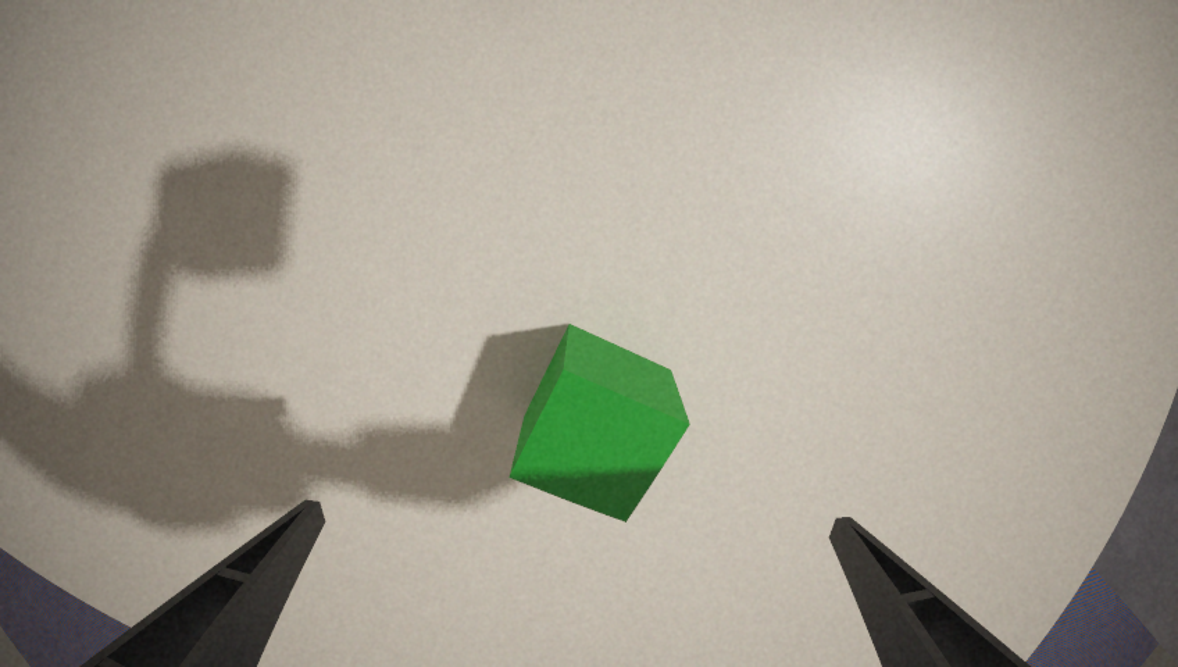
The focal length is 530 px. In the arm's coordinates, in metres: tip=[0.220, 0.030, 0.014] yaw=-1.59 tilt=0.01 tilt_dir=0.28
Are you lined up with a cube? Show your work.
Cube: at (599, 425)
Spot straight below the gripper: (580, 455)
Error right in the picture ~ 0.004 m
Error up in the picture ~ 0.007 m
Picture right, in the arm's axes = (cos(yaw), sin(yaw)) = (cos(-1.59), sin(-1.59)) = (-0.019, -1.000)
Picture up, in the arm's axes = (-sin(yaw), cos(yaw)) = (1.000, -0.019)
Move = error right * picture right + error up * picture up = 0.004 * (-0.019, -1.000) + 0.007 * (1.000, -0.019) = (0.007, -0.004) m
Goal = tip + move = (0.220, 0.030) + (0.007, -0.004) = (0.227, 0.026) m
Length of the move = sqrt(0.007**2 + (-0.004)**2) = 0.008 m
Lined up (within 0.02 m)? 0.008 < 0.02, so yes
